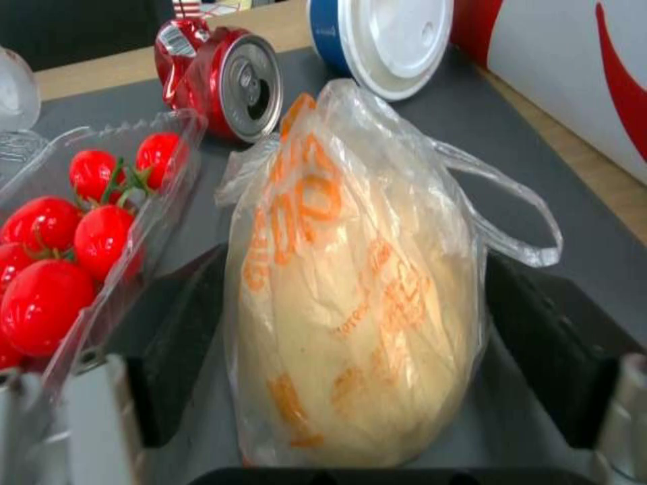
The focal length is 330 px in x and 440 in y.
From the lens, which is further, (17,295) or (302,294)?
(17,295)

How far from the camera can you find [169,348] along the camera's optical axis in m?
0.08

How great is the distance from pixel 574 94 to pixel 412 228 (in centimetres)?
15.7

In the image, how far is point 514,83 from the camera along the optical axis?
22.6cm

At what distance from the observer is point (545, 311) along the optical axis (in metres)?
0.09

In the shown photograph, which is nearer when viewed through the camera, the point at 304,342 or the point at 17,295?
the point at 304,342

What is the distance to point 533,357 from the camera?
92 mm

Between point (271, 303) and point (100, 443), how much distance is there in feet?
0.13

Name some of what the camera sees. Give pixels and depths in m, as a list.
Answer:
- crushed red can [230, 81]: 0.212 m
- blue-and-white cup [384, 34]: 0.215 m

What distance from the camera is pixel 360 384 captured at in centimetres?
7.8

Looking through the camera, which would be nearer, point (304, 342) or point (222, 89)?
point (304, 342)

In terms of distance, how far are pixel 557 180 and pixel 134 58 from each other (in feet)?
1.71

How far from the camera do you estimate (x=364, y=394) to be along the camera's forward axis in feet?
0.26

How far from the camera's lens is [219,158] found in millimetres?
232

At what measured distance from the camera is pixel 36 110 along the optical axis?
338 mm

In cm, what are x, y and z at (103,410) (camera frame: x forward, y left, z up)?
(6.5, 4.4, -2.5)

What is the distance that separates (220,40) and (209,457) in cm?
18.9

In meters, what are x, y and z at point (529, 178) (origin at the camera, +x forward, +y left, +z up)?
(0.170, -0.106, 0.025)
